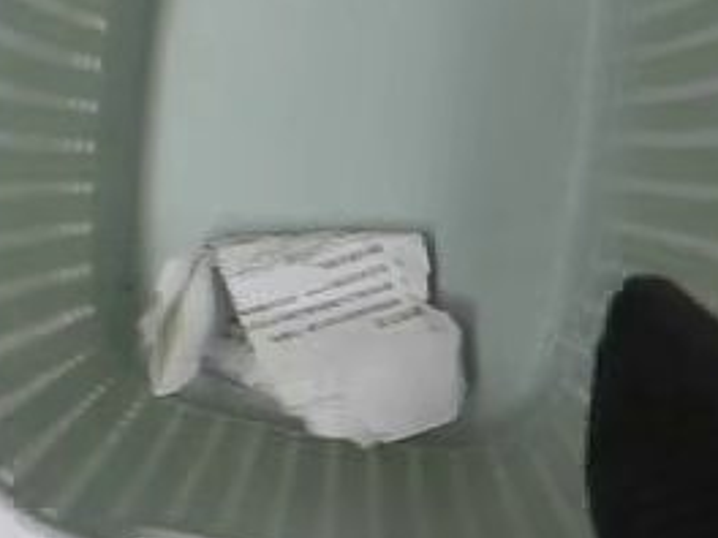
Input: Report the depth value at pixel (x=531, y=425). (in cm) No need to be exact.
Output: Pixel (x=531, y=425) sits about 34 cm away.
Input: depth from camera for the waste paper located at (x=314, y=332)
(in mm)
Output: Estimated at 332 mm.
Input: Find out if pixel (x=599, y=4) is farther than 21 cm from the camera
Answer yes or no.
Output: Yes.
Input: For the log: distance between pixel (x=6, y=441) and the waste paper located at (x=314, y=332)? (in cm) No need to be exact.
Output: approx 9 cm
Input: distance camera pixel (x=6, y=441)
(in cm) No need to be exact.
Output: Around 27 cm.
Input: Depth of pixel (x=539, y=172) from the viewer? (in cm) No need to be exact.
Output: 34 cm from the camera.
